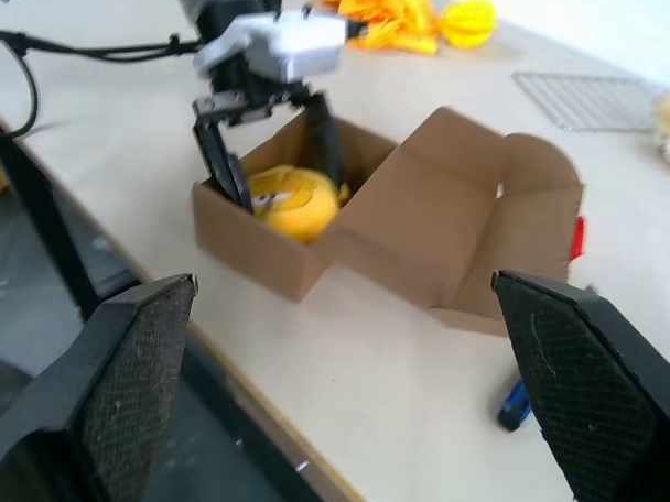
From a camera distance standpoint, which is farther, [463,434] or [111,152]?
[111,152]

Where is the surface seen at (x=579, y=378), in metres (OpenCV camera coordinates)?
(0.040, 0.021, 0.072)

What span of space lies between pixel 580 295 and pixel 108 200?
13.89 inches

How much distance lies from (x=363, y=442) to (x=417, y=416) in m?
0.036

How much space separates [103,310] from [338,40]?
0.216 meters

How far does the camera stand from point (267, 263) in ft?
0.944

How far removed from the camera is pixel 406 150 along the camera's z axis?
356 mm

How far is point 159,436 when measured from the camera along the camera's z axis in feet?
0.254

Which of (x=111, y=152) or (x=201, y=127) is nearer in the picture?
(x=201, y=127)

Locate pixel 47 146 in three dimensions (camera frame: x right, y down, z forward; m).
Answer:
(-0.254, -0.092, 0.377)

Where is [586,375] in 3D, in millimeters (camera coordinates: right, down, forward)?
(40, 20, 70)

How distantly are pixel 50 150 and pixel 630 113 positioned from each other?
0.670 metres

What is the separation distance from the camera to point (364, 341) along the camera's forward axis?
0.937ft

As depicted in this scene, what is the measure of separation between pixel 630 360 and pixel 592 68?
751 mm

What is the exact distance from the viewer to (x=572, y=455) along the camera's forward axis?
7.4cm

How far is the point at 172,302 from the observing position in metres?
0.088

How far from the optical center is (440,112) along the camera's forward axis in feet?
1.126

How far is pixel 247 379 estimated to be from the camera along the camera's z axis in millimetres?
260

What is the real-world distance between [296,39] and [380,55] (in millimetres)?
405

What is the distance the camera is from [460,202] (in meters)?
0.357
